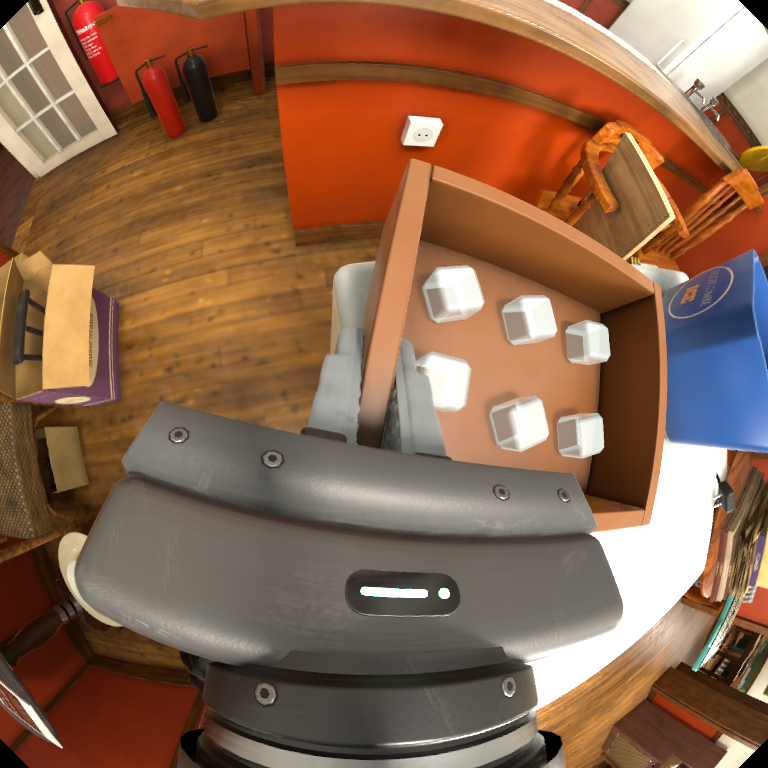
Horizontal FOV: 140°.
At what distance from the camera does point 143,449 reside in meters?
0.048

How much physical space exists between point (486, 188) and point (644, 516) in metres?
0.216

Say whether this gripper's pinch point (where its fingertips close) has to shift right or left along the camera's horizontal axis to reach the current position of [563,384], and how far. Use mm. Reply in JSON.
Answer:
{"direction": "right", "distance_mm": 133}

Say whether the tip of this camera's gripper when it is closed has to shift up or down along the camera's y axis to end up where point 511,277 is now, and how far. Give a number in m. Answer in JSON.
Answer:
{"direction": "up", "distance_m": 0.057}

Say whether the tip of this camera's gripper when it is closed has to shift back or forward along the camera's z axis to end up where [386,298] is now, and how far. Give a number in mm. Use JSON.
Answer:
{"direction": "back", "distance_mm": 34}

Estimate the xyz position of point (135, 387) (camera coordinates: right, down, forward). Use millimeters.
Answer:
(-927, 13, 921)

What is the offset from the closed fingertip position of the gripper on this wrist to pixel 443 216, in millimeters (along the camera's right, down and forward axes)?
(39, -77, 5)

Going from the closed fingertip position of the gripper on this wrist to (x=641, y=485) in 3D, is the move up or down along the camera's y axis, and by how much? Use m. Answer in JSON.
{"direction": "down", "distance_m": 0.082}

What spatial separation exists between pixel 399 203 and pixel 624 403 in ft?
0.649

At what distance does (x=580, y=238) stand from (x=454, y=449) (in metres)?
0.147

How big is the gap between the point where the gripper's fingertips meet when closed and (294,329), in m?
0.964

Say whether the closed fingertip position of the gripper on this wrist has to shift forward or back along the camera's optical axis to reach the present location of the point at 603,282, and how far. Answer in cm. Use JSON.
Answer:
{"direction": "forward", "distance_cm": 2.0}

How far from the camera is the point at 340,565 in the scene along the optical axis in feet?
0.143

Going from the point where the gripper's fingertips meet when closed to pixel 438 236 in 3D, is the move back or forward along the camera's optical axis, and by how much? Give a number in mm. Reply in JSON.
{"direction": "forward", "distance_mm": 26}

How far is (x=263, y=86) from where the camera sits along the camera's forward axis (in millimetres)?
1083

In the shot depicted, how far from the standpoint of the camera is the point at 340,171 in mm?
734

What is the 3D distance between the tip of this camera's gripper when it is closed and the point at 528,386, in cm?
11.0

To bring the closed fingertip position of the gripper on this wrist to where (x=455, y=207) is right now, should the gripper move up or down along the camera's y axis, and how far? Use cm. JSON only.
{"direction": "up", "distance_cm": 7.7}

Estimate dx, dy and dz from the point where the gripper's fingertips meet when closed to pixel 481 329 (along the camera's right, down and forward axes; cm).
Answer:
(6.6, -1.7, 3.7)

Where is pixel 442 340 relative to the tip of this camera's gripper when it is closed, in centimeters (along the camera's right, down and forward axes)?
(4.0, -0.9, 3.1)
